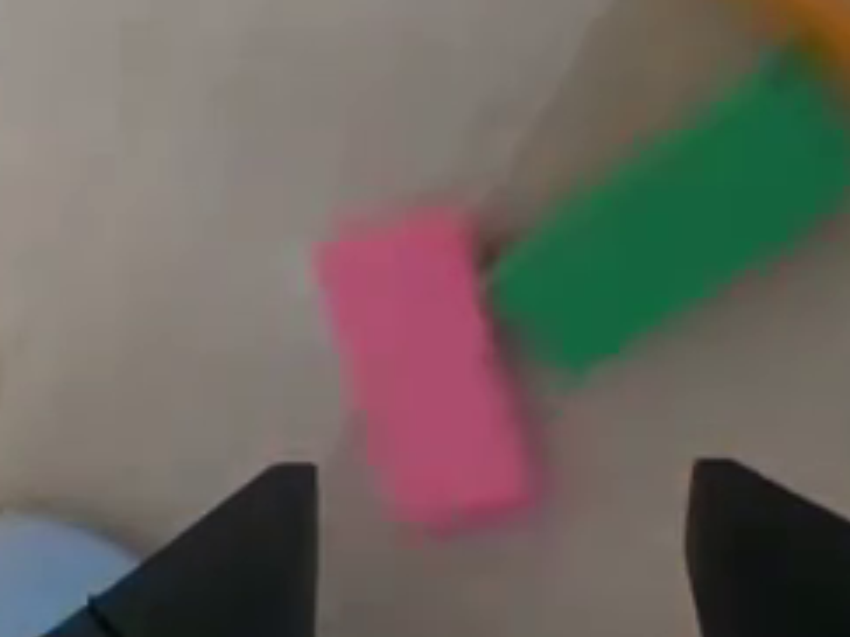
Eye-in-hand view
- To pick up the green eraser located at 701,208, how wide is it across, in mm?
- About 21 mm
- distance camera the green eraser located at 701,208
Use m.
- About 0.144 m
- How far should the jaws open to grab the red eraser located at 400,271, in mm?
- About 21 mm
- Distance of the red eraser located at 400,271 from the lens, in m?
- About 0.153 m
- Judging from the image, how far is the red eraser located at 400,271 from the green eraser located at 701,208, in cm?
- About 4.0 cm
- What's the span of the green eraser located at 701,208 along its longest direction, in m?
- About 0.051 m
